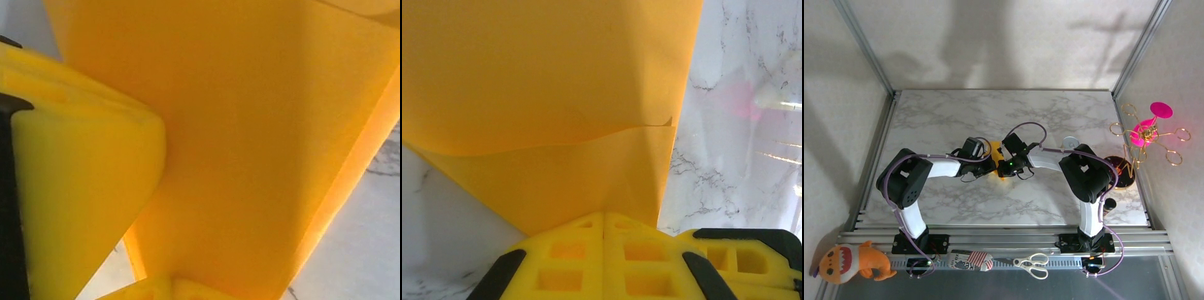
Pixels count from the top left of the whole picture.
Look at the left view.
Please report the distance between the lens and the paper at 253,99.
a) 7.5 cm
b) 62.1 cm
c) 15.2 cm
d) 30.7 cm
a
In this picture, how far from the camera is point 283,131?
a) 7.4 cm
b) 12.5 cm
a
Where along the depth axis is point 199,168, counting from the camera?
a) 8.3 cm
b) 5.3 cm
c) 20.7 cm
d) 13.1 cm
a
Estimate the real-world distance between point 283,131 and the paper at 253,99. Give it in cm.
0.8 cm.
